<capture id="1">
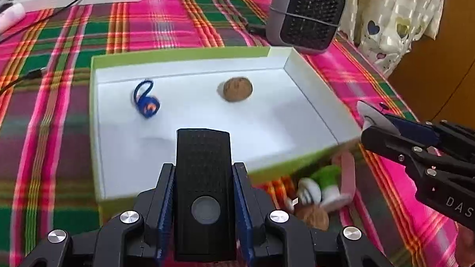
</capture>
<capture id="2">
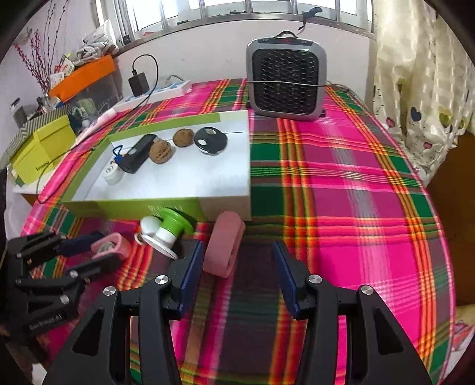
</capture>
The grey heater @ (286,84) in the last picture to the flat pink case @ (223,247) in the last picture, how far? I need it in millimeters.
The distance is about 226 millimeters.
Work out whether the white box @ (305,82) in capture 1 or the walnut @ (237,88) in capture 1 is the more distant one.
The more distant is the white box.
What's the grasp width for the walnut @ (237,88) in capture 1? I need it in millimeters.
About 31 millimeters, judging by the image.
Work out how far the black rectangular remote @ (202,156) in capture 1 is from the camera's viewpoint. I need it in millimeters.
Approximately 115 millimeters.
